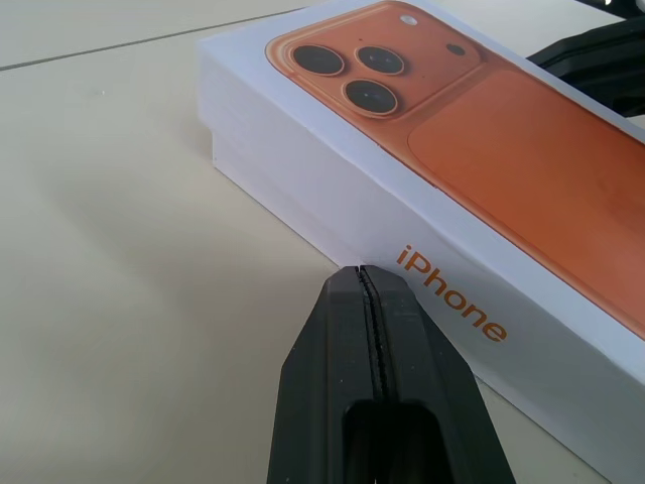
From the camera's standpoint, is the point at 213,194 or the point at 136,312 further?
the point at 213,194

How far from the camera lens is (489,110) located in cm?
11.4

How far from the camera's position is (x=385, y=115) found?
0.102 metres

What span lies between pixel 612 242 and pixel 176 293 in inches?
4.26

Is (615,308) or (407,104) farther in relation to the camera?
(407,104)

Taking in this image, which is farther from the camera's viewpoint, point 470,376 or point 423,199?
point 423,199

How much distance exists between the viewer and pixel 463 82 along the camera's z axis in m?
0.119

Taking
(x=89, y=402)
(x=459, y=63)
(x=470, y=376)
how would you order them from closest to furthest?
(x=470, y=376)
(x=89, y=402)
(x=459, y=63)

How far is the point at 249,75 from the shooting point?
4.05 inches

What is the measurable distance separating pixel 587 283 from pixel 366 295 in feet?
0.155

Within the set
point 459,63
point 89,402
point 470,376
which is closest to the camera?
point 470,376

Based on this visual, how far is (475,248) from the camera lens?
8.1 centimetres

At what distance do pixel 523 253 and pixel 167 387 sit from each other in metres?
0.083

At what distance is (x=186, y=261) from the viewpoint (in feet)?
0.373

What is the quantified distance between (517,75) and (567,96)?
0.018 m

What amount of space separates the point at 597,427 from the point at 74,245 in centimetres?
13.9

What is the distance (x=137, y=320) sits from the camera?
0.325ft

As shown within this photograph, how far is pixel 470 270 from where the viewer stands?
8.2cm

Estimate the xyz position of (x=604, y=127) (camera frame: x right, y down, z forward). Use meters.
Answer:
(0.088, -0.036, 0.123)

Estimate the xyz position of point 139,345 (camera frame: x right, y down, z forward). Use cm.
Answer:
(-4.4, 2.4, 9.5)

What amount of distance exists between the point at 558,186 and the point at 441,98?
0.039m

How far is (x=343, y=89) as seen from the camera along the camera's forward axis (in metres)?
0.106

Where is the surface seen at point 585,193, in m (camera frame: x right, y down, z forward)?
(0.068, -0.013, 0.101)
